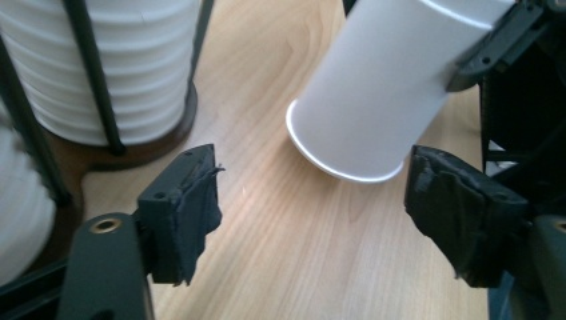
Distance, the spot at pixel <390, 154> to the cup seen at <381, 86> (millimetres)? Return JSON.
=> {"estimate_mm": 47}
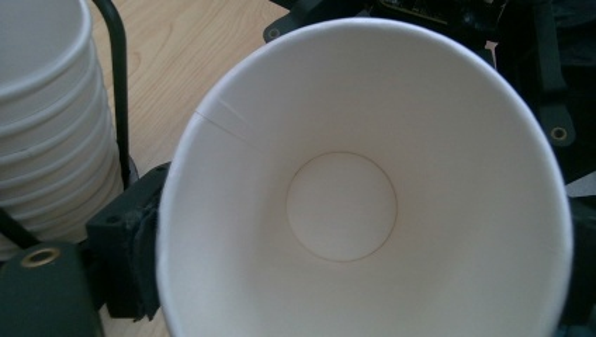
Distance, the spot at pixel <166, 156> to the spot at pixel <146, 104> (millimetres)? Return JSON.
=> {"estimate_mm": 56}
